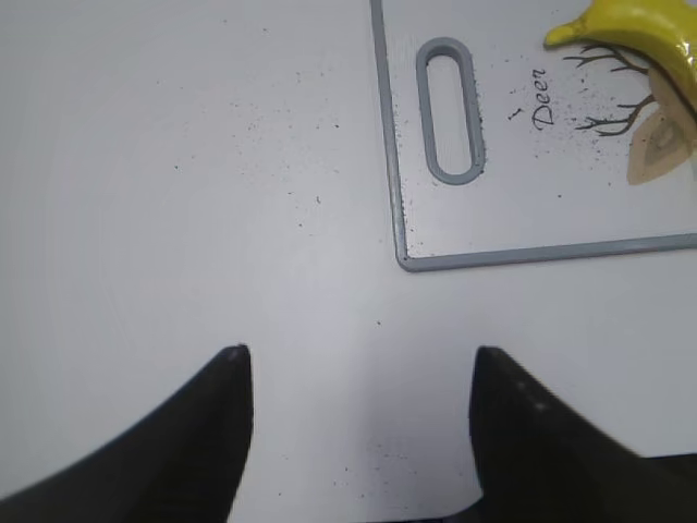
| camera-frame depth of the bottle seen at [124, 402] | Not visible. |
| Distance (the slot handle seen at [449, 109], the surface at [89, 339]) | 29.6 centimeters. |
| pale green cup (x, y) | Not in view. |
